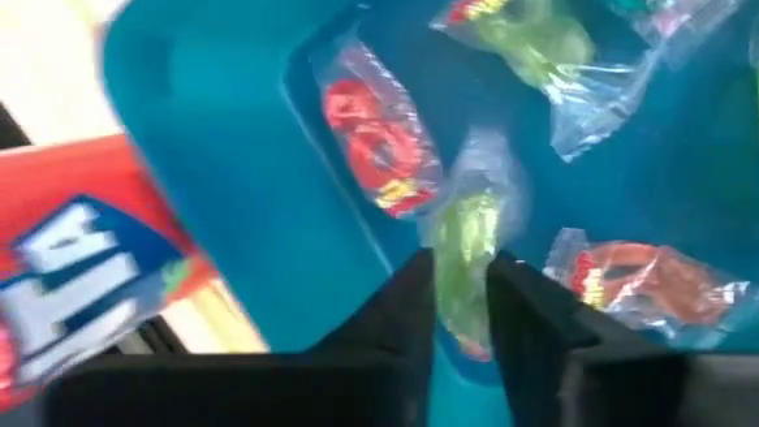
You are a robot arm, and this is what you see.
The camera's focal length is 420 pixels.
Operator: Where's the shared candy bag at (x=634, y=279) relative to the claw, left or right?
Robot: right
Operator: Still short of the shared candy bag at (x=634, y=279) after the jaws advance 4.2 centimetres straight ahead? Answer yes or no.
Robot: no
